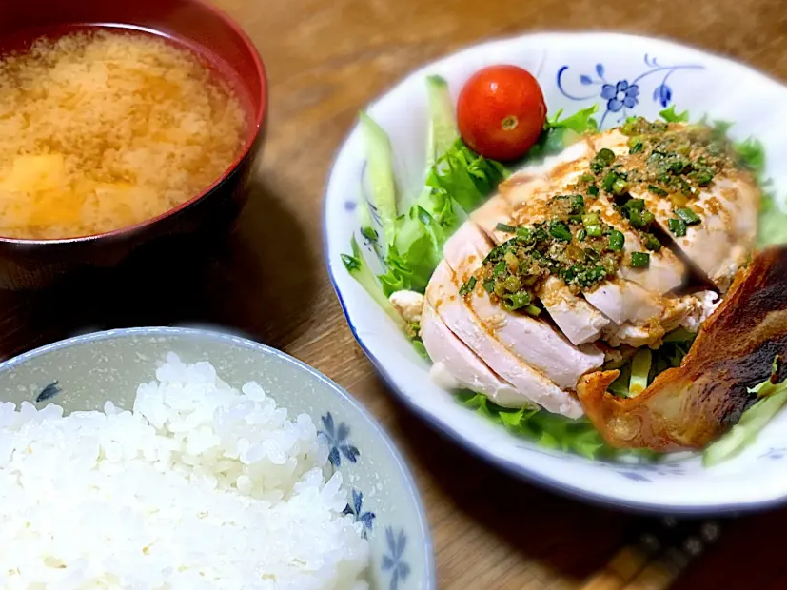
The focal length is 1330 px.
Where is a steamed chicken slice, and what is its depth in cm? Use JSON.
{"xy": [613, 295], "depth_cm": 35.8}
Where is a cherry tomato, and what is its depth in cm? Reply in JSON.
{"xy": [501, 111], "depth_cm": 40.0}
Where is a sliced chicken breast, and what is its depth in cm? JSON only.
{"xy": [712, 213], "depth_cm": 37.7}
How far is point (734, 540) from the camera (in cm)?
34.6
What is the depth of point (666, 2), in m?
0.487
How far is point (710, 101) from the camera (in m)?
0.419
